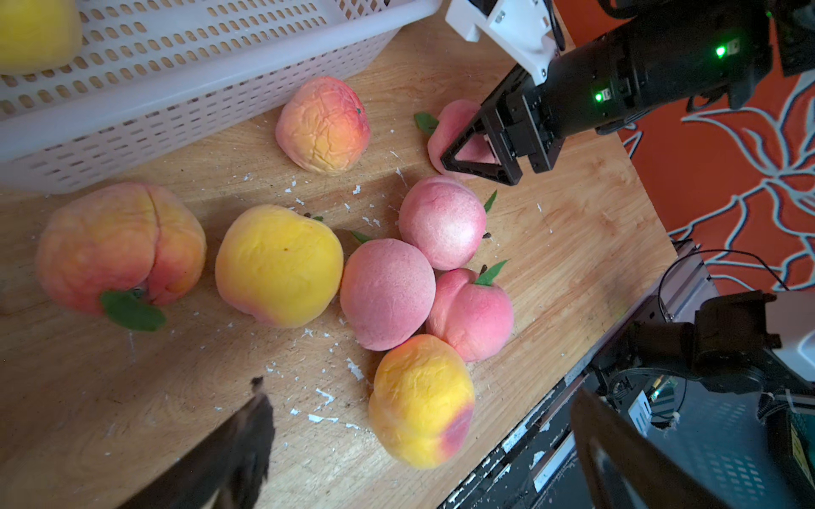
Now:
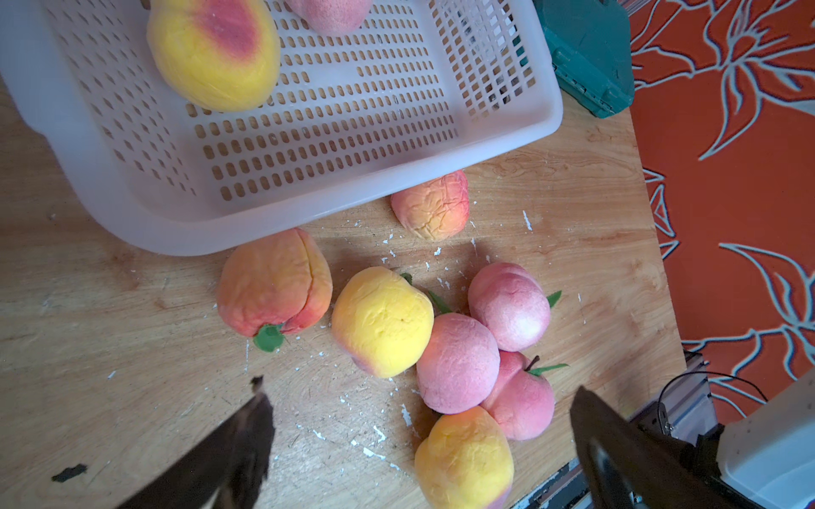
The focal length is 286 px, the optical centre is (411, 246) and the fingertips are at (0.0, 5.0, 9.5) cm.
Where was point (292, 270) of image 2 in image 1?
[119, 219]
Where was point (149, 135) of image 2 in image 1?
out of view
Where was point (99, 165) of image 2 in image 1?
out of view
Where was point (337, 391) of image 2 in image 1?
[260, 361]
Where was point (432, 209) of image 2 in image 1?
[313, 128]
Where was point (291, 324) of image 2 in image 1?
[153, 289]
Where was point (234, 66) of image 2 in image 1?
out of view
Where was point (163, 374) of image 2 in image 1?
[20, 389]
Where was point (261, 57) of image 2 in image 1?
out of view
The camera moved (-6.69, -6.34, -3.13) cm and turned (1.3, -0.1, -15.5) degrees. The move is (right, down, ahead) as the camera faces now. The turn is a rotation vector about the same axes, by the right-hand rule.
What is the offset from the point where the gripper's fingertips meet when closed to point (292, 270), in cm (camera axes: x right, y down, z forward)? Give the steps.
Match in image 1: (119, 219)
Lens distortion: small
Without the rotation = (119, 219) rotated by (-1.3, 0.1, 15.5) degrees = (138, 149)
Parallax in x = 138 − 292 = -154 px
Pixels from centre = 138 − 411 = -273 px
Depth = (focal length × move right − pixels from centre × move ahead) ÷ parallax = (286 × (-6.69) − (-273) × (-3.13)) ÷ (-154) = (-1913.34 − 854.49) ÷ (-154) = -2767.83 ÷ (-154) = 18.0 cm
Right of the camera = (x − centre x) × depth ÷ focal length = (292 − 411) × 18.0 ÷ 286 = -7.5 cm
Down from the camera = (y − centre y) × depth ÷ focal length = (270 − 246) × 18.0 ÷ 286 = 1.5 cm
From the fingertips = (right, down, depth) − fingertips = (-7.5, 1.5, 18.0) − (0.0, 5.0, 9.5) = (-7.5, -3.5, 8.5) cm
Between the fingers? no
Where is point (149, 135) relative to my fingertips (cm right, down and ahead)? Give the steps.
Match in image 1: out of view, so can't triangulate
Estimated depth ≈ 15.6 cm
Right of the camera ≈ -14.4 cm
Down from the camera ≈ -5.7 cm
From the fingertips = (right, down, depth) − fingertips = (-14.4, -5.7, 15.6) − (0.0, 5.0, 9.5) = (-14.4, -10.7, 6.1) cm
Between the fingers? no
